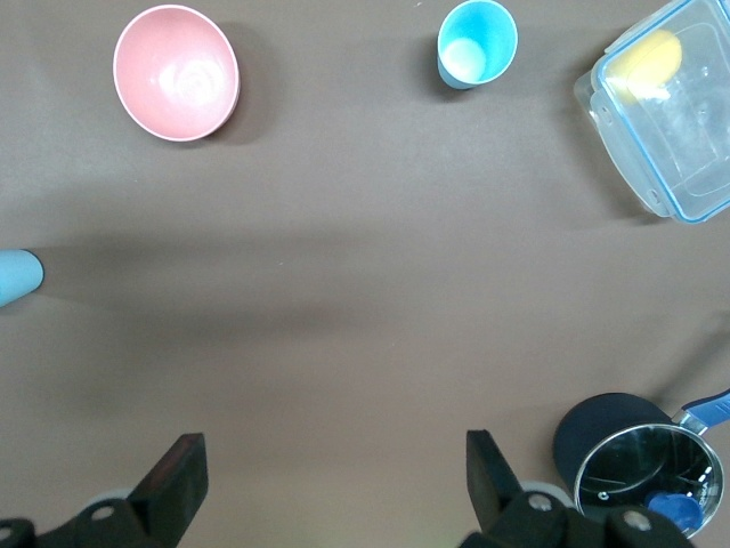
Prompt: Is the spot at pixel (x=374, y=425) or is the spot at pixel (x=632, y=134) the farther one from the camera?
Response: The spot at pixel (x=374, y=425)

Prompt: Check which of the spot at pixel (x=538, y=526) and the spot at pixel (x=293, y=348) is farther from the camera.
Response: The spot at pixel (x=293, y=348)

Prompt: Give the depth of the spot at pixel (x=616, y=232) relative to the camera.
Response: 53.5 centimetres

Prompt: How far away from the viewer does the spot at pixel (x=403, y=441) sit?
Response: 60.9 centimetres

